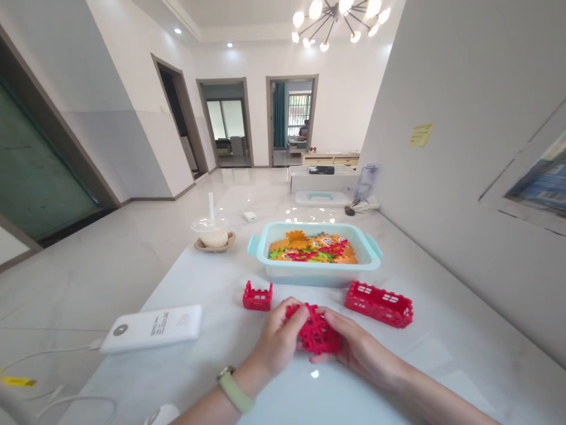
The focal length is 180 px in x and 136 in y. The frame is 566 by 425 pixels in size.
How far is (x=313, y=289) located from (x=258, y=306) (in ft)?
0.435

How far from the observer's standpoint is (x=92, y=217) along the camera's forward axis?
237.9 cm

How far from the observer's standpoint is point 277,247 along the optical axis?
1.582 feet

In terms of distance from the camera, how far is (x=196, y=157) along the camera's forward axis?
12.310 feet

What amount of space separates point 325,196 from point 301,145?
15.030 ft

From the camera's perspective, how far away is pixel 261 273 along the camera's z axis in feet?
1.524

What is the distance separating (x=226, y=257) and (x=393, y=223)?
0.602 metres

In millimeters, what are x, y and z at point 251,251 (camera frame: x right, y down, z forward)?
(-70, 116, 404)

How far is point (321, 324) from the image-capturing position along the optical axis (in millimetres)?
279

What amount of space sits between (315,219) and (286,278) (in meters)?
3.587

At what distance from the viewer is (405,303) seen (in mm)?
359

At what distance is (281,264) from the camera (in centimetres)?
36.6

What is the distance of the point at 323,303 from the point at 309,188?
0.741 metres

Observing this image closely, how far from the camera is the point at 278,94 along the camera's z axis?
577.6 cm

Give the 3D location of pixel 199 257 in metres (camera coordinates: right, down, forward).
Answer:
(-0.236, 0.169, 0.502)

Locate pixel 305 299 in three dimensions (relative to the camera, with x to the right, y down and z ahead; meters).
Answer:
(0.048, 0.242, 0.392)

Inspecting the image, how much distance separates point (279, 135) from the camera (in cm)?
641.3
